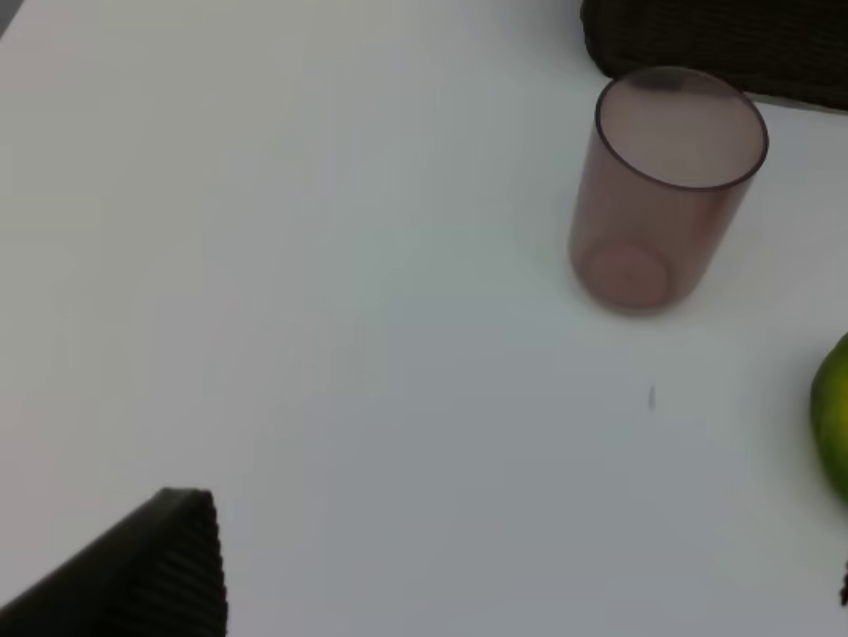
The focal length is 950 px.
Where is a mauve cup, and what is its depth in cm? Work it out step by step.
Position in the image: (678, 149)
Edges: (644, 312), (693, 71)
Apparent span = sqrt((693 - 644)^2 + (312 - 71)^2) = 246 px
True span ≈ 10.7 cm
Distance = focal length * true span / apparent span = 950 * 10.7 / 246 = 41.3 cm
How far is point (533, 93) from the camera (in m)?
0.51
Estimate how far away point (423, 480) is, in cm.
37.7
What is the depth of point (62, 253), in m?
0.42
